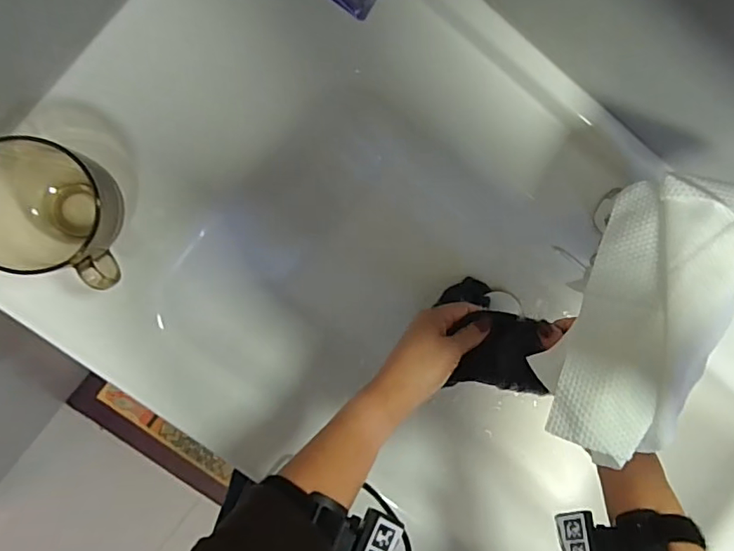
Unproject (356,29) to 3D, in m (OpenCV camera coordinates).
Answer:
(-0.007, -0.246, 0.510)

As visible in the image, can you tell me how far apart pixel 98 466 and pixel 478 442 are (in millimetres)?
1121

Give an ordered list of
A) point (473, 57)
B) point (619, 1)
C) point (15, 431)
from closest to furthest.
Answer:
1. point (619, 1)
2. point (473, 57)
3. point (15, 431)

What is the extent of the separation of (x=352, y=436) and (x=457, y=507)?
254mm

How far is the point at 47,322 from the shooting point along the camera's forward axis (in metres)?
0.506

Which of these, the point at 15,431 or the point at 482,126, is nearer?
the point at 482,126

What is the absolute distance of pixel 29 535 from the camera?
4.515 ft

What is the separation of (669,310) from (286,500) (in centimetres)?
28.6

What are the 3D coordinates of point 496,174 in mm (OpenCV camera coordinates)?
(142, -109, 534)

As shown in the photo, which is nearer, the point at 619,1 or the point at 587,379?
the point at 587,379

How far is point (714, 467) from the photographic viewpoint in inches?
22.45

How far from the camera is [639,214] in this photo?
0.345 metres

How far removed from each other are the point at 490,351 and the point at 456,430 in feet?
0.707

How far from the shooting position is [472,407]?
669mm

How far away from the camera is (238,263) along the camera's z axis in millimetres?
570

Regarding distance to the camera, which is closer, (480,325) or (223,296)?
(480,325)

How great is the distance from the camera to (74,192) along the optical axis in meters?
0.502

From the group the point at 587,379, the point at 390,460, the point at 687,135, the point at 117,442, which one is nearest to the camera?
the point at 587,379

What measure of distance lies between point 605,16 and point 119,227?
0.461 m

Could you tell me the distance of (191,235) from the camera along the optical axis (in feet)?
1.786

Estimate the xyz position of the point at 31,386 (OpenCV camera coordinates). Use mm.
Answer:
(-702, 236, 1231)

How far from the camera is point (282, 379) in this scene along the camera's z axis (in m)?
0.571

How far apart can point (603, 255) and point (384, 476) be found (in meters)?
0.336
